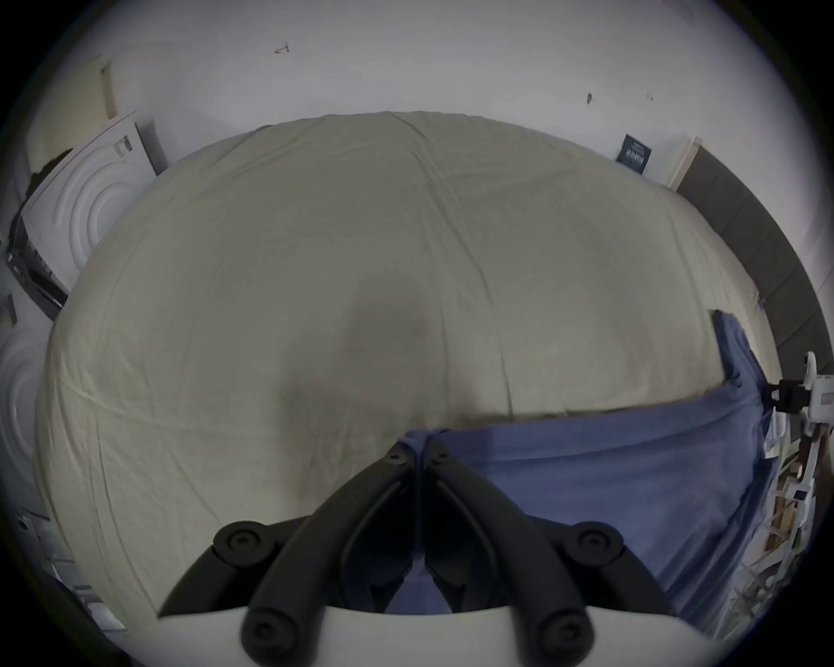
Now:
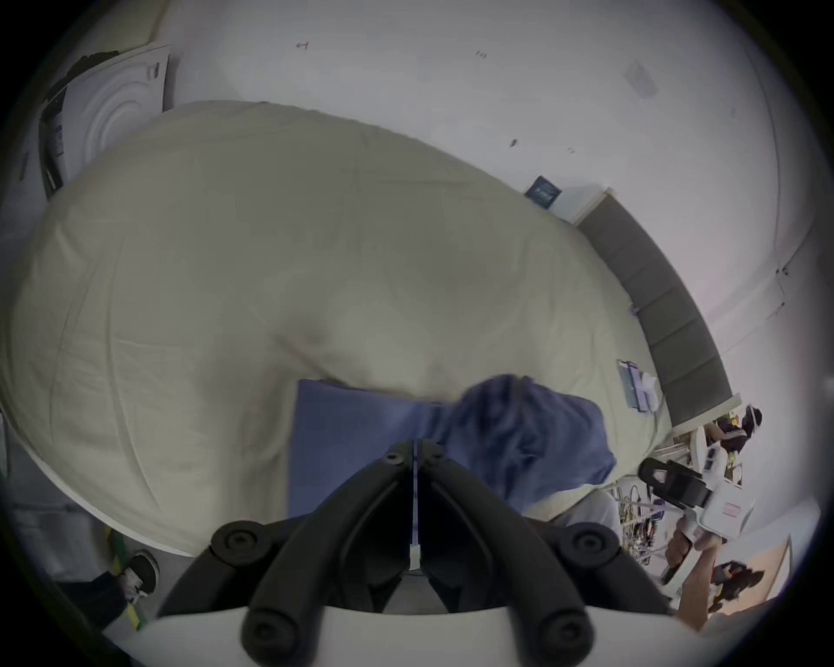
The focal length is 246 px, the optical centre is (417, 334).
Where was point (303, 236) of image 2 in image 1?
[342, 436]
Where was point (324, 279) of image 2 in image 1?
hidden
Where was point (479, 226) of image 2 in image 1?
[634, 250]
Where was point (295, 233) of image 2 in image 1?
[322, 429]
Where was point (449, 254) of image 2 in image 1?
[633, 353]
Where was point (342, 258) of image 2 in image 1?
hidden
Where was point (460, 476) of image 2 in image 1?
on the gripper
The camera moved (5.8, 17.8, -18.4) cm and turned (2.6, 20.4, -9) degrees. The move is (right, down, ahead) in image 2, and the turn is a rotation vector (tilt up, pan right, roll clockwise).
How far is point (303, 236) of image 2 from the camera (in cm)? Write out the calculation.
In image 1: (342, 436)
Lens distortion: too large to triangulate
Depth by eye ≈ 28.3 cm
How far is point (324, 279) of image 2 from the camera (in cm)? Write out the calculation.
In image 1: hidden, so can't triangulate
Depth by eye ≈ 26.7 cm
